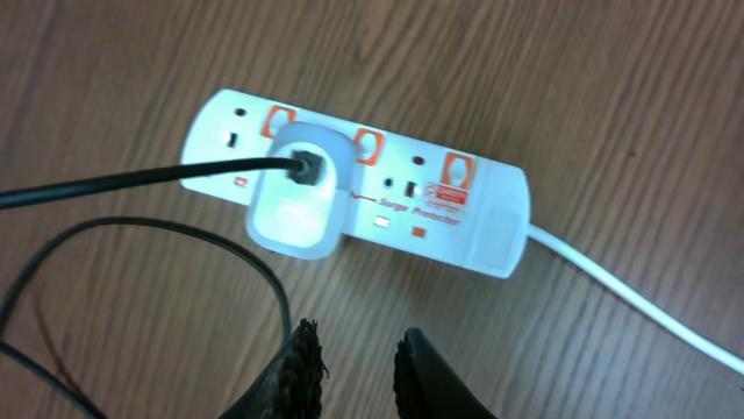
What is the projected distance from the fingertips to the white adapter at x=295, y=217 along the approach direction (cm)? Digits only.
9.8

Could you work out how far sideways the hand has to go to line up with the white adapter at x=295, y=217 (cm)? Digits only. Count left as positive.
3.7

